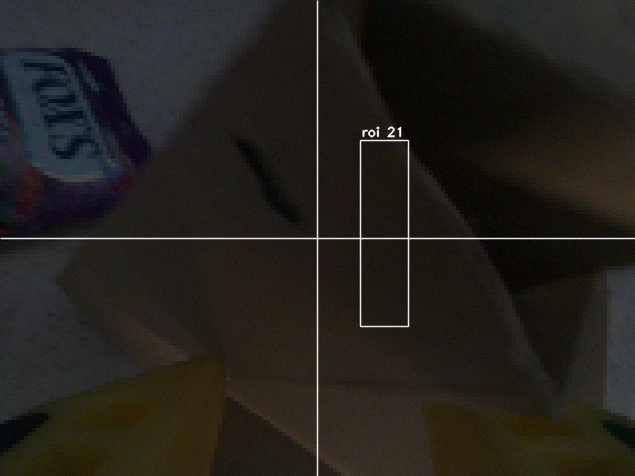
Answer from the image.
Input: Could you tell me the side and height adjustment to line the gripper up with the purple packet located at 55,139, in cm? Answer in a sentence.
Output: The horizontal and vertical correction to target the purple packet located at 55,139 is 12.4 centimeters to the left and 3.3 centimeters up.
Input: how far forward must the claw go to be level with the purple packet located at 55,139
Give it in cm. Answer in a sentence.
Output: The gripper's remaining advance to be level with the purple packet located at 55,139 is 10.8 centimeters.
